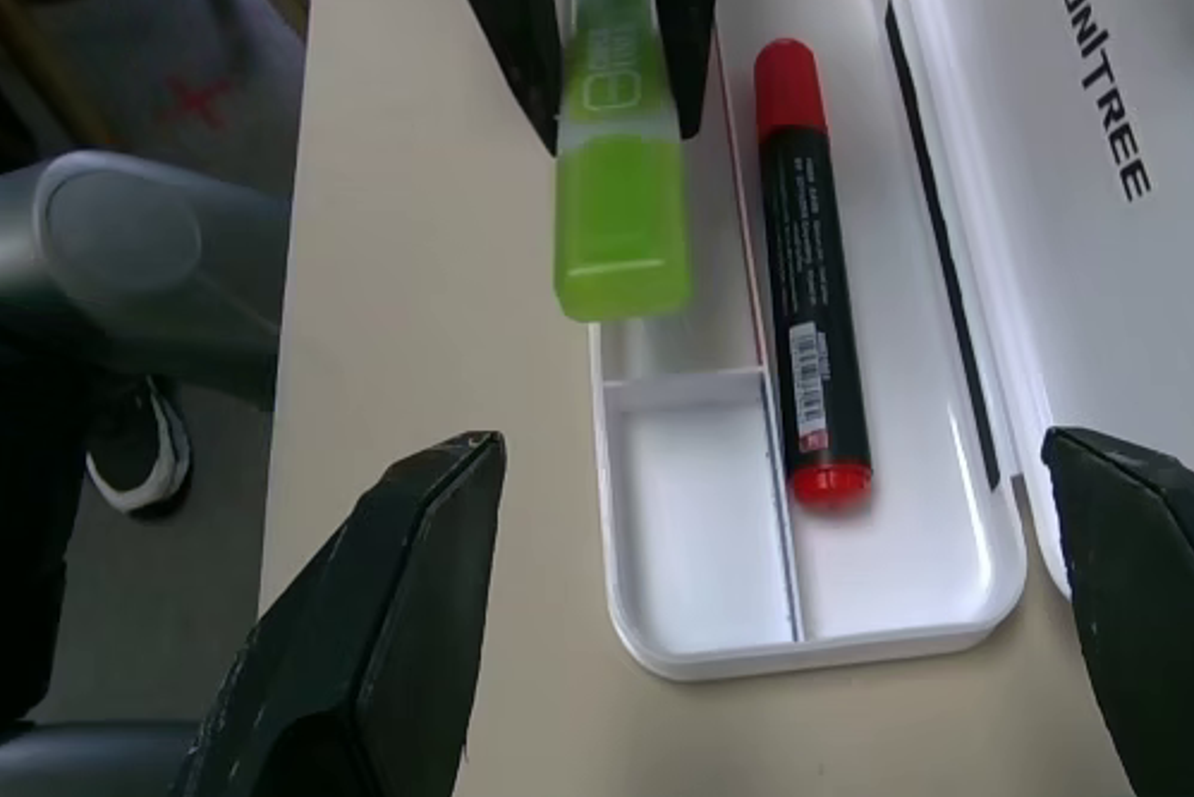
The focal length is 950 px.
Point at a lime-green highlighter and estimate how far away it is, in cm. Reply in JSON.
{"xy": [625, 245], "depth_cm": 17.6}
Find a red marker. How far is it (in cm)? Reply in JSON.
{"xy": [809, 293], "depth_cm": 21.4}
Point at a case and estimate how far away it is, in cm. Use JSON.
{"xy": [1118, 226], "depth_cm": 17.7}
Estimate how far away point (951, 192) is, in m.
0.228
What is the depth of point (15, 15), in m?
0.936
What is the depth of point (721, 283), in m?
0.231
